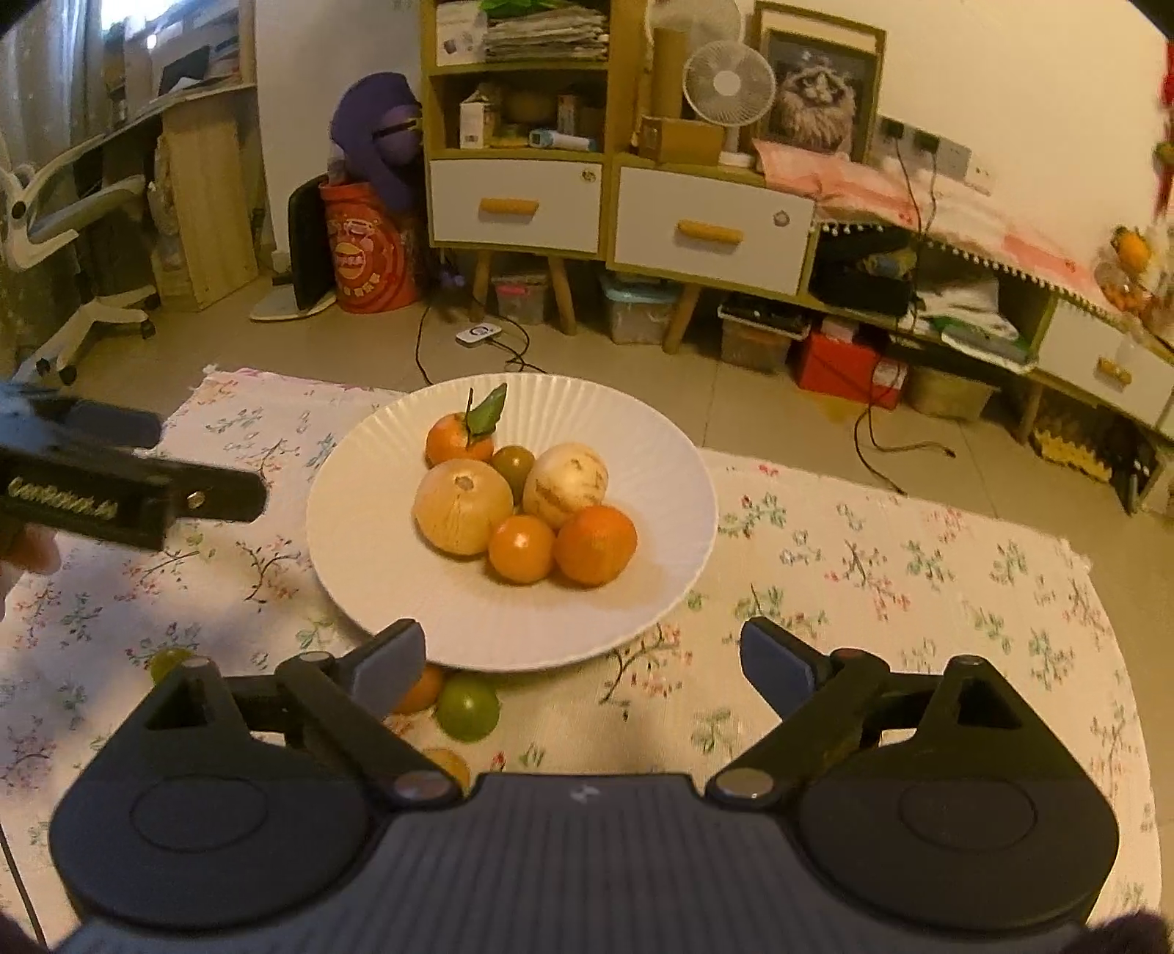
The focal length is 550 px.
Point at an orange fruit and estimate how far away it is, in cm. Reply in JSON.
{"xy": [596, 541], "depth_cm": 24.2}
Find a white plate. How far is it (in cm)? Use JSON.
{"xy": [373, 561], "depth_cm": 25.2}
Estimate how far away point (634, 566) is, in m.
0.261
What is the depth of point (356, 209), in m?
1.071
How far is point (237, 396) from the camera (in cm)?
39.7
